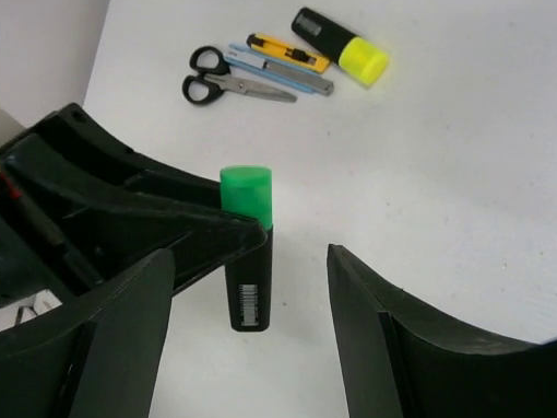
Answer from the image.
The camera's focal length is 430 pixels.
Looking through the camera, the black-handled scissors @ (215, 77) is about 45.1 centimetres away.
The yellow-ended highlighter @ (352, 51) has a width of 2.5 centimetres.
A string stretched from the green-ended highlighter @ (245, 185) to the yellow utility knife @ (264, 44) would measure 24.6 centimetres.
